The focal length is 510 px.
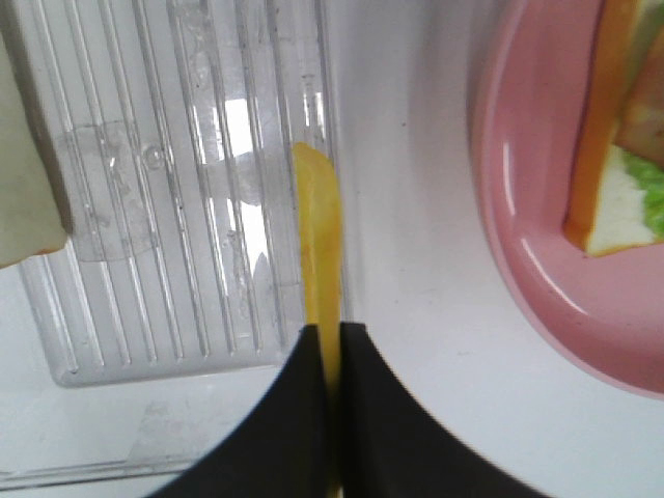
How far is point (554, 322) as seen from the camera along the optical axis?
0.658ft

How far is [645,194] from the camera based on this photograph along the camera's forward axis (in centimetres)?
17.6

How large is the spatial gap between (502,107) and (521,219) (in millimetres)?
46

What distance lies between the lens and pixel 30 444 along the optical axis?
18.6 centimetres

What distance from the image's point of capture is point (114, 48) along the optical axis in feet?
0.582

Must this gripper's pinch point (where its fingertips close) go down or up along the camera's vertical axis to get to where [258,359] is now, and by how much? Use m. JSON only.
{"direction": "down", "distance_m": 0.025}

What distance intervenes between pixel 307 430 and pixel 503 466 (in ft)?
0.665

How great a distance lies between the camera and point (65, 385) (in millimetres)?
217

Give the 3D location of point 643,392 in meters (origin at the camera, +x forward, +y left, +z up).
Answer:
(0.196, -0.119, -0.063)

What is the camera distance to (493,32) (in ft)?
0.595

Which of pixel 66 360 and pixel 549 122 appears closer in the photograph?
pixel 549 122

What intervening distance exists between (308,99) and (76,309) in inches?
4.91

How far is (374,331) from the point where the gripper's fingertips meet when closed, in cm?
9.8

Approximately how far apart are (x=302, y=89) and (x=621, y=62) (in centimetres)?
10.4

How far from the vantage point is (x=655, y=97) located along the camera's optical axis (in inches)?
6.12

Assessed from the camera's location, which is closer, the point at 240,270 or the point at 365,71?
the point at 365,71

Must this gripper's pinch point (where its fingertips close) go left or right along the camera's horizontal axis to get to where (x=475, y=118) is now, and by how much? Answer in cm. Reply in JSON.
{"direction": "right", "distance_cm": 5.0}

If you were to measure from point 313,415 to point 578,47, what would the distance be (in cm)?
16.1

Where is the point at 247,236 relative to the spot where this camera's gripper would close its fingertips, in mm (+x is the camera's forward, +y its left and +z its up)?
(79, 32, 28)

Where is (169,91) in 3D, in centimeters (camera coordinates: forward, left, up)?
(18.2, 5.7, 4.8)

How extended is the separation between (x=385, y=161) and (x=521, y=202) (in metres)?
0.054

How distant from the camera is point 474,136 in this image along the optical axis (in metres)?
0.181

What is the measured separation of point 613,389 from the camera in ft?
0.757

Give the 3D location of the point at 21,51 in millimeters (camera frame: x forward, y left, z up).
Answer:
(175, 105, 59)
